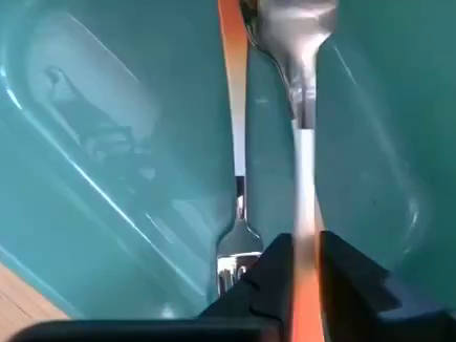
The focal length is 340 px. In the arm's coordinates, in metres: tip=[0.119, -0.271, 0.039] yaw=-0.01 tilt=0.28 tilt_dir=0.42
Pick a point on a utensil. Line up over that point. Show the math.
Utensil: at (239, 246)
Going straight down, the gripper lands at: (272, 207)
Gap right in the picture ≈ -0.015 m
Gap up in the picture ≈ -0.016 m
Picture right, in the arm's axes = (cos(yaw), sin(yaw)) = (cos(-0.01), sin(-0.01)) = (1.000, -0.010)
Picture up, in the arm's axes = (-sin(yaw), cos(yaw)) = (0.010, 1.000)
Move = gap right × picture right + gap up × picture up = -0.015 × (1.000, -0.010) + (-0.016) × (0.010, 1.000) = (-0.015, -0.016) m
Target = tip + move = (0.119, -0.271) + (-0.015, -0.016) = (0.104, -0.287) m
Length of the move = √((-0.015)² + (-0.016)²) = 0.022 m
Lined up before moving (within 0.02 m)? 0.022 ≥ 0.02, so no
